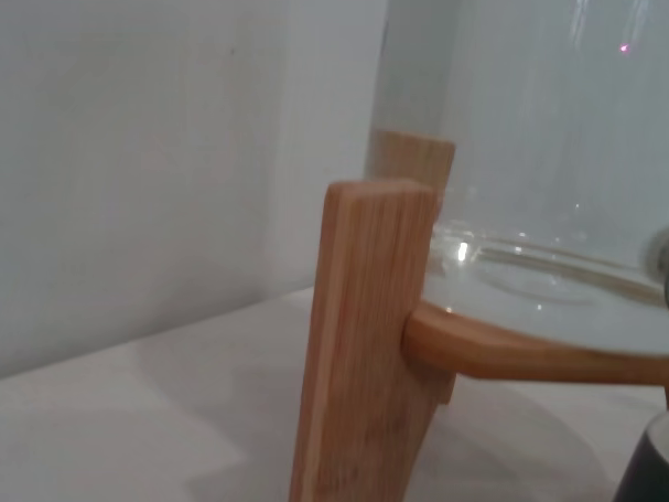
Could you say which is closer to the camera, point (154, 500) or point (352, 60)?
point (154, 500)

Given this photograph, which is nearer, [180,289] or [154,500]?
[154,500]

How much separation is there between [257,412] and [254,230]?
14.4 centimetres

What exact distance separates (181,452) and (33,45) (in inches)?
7.61

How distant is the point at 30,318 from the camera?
34.8 cm

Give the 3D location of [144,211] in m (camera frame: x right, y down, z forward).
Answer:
(-0.106, -0.022, 0.377)

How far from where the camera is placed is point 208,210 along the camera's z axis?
0.41m

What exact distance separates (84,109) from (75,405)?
143mm

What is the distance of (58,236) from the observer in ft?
1.13

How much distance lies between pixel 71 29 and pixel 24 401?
17.6 cm

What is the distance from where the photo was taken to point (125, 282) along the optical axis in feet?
1.26

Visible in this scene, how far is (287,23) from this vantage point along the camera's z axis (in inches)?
15.92

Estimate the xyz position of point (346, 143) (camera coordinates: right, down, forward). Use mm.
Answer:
(9, -78, 488)

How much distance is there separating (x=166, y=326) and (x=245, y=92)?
152 mm

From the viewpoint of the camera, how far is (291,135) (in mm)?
442

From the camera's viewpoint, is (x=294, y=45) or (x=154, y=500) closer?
(x=154, y=500)

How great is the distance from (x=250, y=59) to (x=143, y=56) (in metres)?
0.07

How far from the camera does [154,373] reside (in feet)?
1.18

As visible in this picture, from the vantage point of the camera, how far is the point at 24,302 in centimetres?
34.3

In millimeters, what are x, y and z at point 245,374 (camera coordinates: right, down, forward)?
(-49, 68, 370)

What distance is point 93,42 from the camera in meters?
0.32
